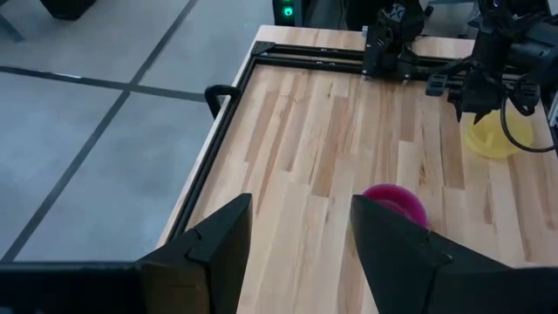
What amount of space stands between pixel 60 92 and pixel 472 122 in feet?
9.20

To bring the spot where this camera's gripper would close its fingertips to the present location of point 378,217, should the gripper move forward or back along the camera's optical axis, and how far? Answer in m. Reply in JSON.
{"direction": "back", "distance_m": 0.027}

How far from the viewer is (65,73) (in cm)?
240.6

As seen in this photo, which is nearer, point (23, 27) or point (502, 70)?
point (502, 70)

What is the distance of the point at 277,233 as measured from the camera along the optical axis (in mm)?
571

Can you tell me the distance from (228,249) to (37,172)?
2.39 m

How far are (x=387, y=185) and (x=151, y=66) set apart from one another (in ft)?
7.81

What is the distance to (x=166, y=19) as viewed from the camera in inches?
108.01

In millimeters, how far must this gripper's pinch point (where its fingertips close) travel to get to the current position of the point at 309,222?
482

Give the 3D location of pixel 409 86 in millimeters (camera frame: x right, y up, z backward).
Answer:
(345, 195, -753)

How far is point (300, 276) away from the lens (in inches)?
20.55

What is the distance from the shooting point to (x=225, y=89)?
749 mm

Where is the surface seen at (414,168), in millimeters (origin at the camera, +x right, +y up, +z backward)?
(295, -21, -621)

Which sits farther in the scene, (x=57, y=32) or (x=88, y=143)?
(x=57, y=32)

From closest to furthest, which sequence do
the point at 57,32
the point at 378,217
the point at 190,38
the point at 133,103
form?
the point at 378,217
the point at 133,103
the point at 190,38
the point at 57,32

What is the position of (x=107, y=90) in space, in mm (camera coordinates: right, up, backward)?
(-1385, 552, -2239)

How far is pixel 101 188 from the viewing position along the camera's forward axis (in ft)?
5.67

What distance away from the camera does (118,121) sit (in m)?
2.04

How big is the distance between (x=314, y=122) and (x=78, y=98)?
2.29 m

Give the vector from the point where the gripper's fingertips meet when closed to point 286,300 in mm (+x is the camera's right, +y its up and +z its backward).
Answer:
(0, -234, -394)

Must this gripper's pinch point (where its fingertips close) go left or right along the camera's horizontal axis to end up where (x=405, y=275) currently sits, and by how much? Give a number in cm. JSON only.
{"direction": "right", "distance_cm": 2.0}

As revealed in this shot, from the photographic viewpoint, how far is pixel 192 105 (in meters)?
2.06

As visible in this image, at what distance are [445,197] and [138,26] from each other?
3.08m

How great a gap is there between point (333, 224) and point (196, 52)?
2.28 meters

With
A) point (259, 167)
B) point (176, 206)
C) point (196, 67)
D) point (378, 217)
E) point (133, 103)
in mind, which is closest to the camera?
point (378, 217)

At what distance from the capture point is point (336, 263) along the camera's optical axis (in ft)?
1.74

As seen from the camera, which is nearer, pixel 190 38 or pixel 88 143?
pixel 88 143
